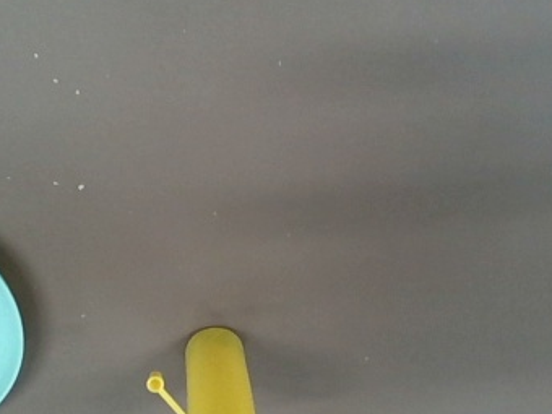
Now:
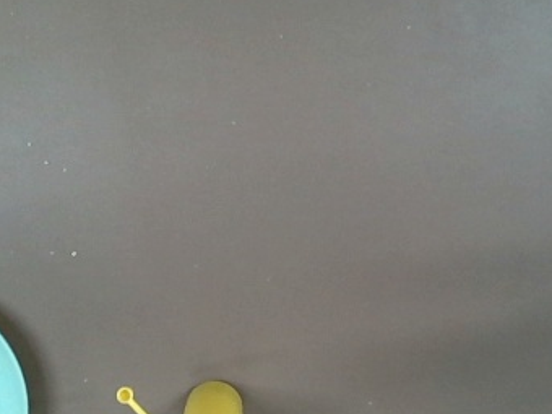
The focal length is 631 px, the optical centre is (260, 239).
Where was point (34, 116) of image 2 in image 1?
[43, 21]
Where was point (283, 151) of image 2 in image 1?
[329, 101]
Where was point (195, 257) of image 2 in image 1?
[216, 204]
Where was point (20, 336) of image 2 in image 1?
[14, 266]
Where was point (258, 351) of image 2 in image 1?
[268, 303]
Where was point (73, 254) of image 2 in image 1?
[80, 186]
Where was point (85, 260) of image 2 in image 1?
[92, 194]
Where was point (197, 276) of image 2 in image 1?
[215, 224]
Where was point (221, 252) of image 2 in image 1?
[245, 202]
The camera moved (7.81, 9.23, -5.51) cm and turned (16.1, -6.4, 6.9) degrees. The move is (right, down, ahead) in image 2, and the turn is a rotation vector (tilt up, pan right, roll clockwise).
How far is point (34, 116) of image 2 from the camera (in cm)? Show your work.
In image 1: (43, 21)
Lens distortion: small
Corrected for the turn = (43, 21) rotated by (-16.1, 6.4, -6.9) degrees = (116, 231)
Parallax in y = 231 - 116 = 115 px
Pixels from centre = 231 - 239 = -8 px
Depth = (focal length * move down - pixels from centre * move ahead) / parallax = (631 * 9.23 - (-8) * (-5.51)) / 115 = (5824.13 - 44.08) / 115 = 5780.05 / 115 = 50.3 cm
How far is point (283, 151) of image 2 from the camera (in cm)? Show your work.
In image 1: (329, 101)
Lens distortion: small
Corrected for the turn = (329, 101) rotated by (-16.1, 6.4, -6.9) degrees = (393, 268)
Parallax in y = 268 - 151 = 117 px
Pixels from centre = 268 - 239 = 29 px
Depth = (focal length * move down - pixels from centre * move ahead) / parallax = (631 * 9.23 - 29 * (-5.51)) / 117 = (5824.13 - (-159.79)) / 117 = 5983.92 / 117 = 51.1 cm
